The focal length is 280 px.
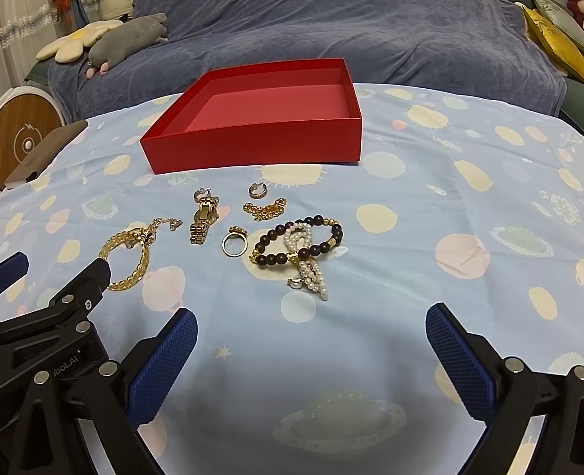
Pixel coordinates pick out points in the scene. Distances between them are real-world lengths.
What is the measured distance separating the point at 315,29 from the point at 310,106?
0.696 metres

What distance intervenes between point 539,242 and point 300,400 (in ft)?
0.815

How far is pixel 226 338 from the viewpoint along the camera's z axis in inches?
6.74

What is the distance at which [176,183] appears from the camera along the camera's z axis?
283 millimetres

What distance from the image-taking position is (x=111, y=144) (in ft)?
1.247

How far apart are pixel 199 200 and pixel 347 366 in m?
0.195

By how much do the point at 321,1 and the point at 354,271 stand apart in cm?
123.6

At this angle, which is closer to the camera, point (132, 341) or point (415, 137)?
point (132, 341)

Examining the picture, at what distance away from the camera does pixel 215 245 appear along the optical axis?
0.224 meters

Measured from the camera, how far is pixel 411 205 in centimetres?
23.4

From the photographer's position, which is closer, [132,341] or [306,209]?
[132,341]

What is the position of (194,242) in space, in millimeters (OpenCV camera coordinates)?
(-82, 5, 227)

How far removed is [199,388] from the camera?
0.150 m

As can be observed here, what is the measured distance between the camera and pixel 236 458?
4.75 inches

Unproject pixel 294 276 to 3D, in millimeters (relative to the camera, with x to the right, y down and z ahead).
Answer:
(2, 28, 198)

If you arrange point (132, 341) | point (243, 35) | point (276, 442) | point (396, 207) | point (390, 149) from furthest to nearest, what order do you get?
point (243, 35) → point (390, 149) → point (396, 207) → point (132, 341) → point (276, 442)

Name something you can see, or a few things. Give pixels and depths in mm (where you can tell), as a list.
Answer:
- dark bead bracelet (297, 242)
- pearl strand (308, 269)
- blue throw (308, 11): 904 mm

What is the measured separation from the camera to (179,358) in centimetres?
9.5
